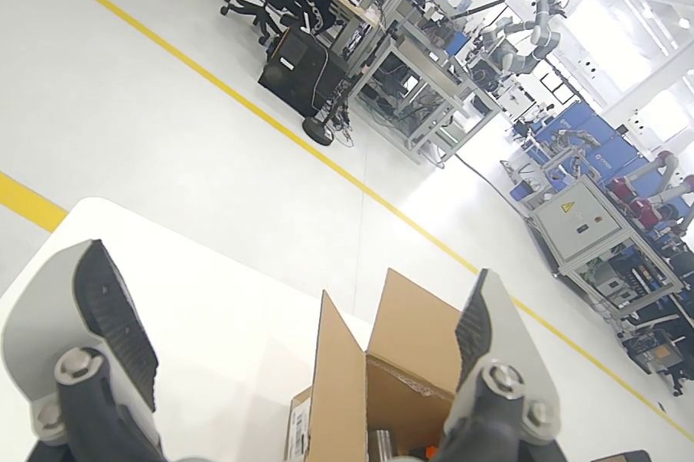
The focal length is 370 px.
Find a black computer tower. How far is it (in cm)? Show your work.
Pixel: (303, 72)
Edges: (274, 50), (331, 94)
Size in the image = sqrt((331 - 274)^2 + (94 - 50)^2) = 72 px
True size ≈ 48.9 cm
Distance from the camera = focal length * true size / size in the image = 370 * 48.9 / 72 = 251.3 cm
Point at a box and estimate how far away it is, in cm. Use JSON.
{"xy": [398, 385], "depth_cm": 45.9}
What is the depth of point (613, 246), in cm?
374.8
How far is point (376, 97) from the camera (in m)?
4.07
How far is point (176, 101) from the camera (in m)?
1.92
